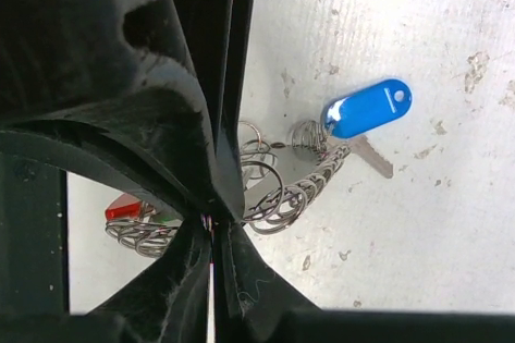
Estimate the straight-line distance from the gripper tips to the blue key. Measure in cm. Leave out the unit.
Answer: 14.6
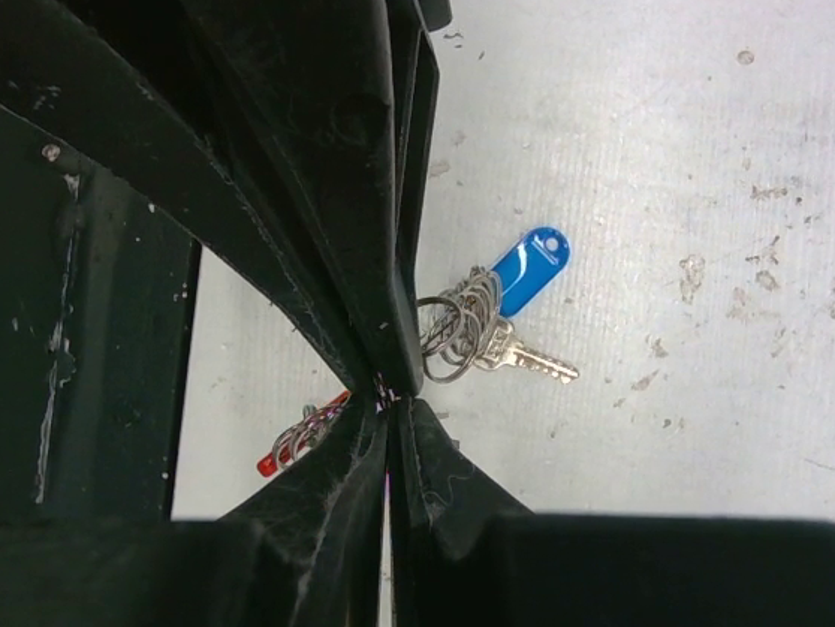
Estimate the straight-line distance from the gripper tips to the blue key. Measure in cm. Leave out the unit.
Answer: 16.5
